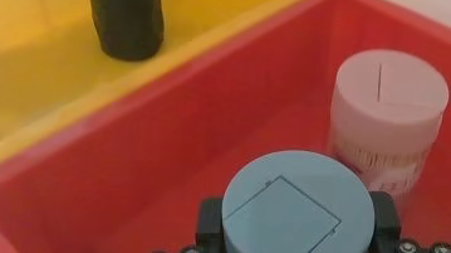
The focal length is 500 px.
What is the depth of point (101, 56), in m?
0.343
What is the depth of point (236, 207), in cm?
16.5
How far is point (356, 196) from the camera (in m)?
0.167
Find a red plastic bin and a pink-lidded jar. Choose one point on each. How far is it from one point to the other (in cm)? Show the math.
Red plastic bin: at (55, 228), depth ≈ 20.9 cm
Pink-lidded jar: at (391, 95), depth ≈ 20.4 cm
Offset in the image plane ≈ 15.2 cm
Depth offset = 20.9 − 20.4 = 0.5 cm
Straight-line distance = √(offset in the image plane² + depth offset²) = √(15.2² + 0.5²) = 15.2 cm
